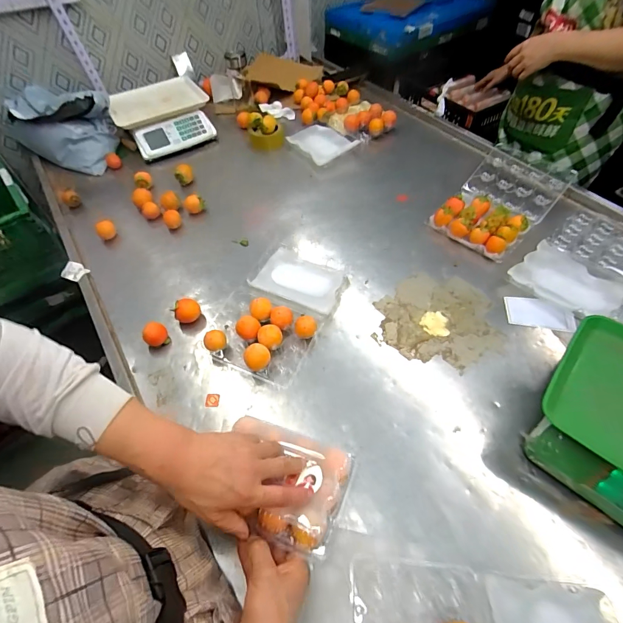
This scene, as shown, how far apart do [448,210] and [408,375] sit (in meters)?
0.410

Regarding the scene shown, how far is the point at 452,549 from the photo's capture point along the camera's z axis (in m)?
0.462

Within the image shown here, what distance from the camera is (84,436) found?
0.338m

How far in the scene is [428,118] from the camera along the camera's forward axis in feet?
3.577

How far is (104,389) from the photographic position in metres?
0.359

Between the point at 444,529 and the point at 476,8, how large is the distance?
5.807 ft

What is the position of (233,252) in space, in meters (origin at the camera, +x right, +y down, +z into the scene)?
(-0.172, -0.130, 0.795)

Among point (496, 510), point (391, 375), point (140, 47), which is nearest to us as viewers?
point (496, 510)

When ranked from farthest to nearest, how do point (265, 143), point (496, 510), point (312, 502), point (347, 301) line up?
point (265, 143)
point (347, 301)
point (496, 510)
point (312, 502)

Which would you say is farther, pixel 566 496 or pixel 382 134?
pixel 382 134

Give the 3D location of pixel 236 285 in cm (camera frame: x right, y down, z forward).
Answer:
(-14.9, -5.3, 71.8)

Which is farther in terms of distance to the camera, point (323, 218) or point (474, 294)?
point (323, 218)

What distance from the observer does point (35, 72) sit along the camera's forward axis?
1004 millimetres

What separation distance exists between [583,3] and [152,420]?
119.2 cm

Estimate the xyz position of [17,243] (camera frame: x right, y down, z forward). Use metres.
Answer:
(-0.755, -0.176, 0.921)

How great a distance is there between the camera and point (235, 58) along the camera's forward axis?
1007mm

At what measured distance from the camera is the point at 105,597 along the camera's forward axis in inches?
8.46

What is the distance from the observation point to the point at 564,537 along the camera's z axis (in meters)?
0.469

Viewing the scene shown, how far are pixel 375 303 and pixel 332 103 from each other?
2.573 ft

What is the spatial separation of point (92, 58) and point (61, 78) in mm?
109

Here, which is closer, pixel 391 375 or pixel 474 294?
pixel 391 375

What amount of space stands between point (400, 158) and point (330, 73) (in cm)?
51.7

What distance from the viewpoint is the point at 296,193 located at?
0.918 metres
